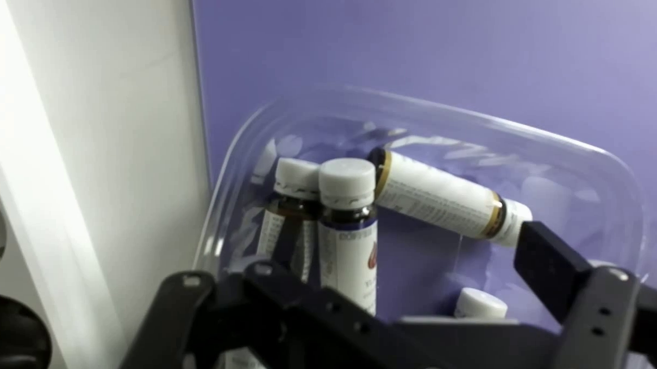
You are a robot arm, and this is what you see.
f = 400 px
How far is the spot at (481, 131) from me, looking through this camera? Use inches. approx. 7.5 inches
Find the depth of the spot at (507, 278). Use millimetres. approx. 205 millimetres
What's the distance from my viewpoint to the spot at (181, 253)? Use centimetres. approx. 18.1 centimetres
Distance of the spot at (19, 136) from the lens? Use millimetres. approx. 146 millimetres
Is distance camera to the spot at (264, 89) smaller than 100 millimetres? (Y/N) N
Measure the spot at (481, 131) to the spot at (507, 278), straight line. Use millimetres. approx. 79 millimetres
